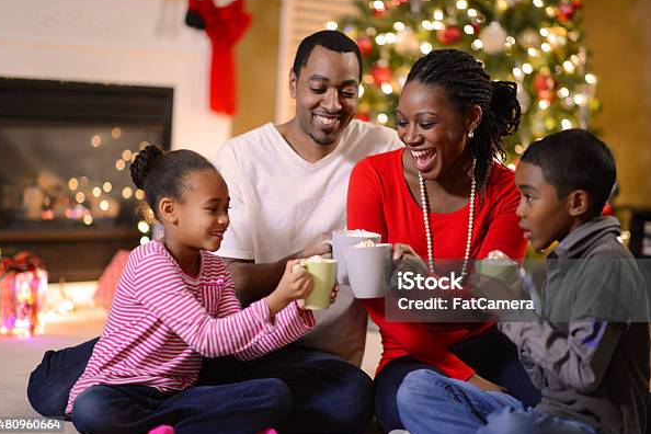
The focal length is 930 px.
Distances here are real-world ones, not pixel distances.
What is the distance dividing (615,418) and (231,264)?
1128 mm

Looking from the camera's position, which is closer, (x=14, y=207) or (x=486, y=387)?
(x=486, y=387)

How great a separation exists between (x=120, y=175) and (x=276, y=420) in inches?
105

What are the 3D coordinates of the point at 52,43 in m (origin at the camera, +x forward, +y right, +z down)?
(4.01, -1.19, -0.75)

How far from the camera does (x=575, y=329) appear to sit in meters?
1.69

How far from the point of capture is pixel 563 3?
4.66 metres

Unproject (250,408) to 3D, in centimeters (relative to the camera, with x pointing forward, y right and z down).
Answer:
(202, -16, 42)

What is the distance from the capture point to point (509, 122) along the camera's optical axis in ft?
7.68

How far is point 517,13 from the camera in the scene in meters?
4.60

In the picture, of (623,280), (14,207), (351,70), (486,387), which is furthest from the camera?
(14,207)

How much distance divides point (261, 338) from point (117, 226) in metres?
2.50

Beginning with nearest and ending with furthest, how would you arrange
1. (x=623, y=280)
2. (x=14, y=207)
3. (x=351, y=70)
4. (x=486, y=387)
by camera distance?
(x=623, y=280), (x=486, y=387), (x=351, y=70), (x=14, y=207)

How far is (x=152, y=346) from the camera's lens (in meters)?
2.06

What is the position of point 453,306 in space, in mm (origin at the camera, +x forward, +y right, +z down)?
(2184, 301, 211)

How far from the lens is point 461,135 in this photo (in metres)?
2.19

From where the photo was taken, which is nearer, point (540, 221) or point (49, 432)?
point (540, 221)

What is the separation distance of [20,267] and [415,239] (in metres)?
1.83

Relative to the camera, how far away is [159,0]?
4225mm

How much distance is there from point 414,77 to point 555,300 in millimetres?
671

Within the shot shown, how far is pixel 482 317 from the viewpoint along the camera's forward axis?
2214 millimetres

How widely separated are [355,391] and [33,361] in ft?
4.27

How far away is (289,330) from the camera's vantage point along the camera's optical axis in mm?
2096

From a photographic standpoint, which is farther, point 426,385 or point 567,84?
point 567,84
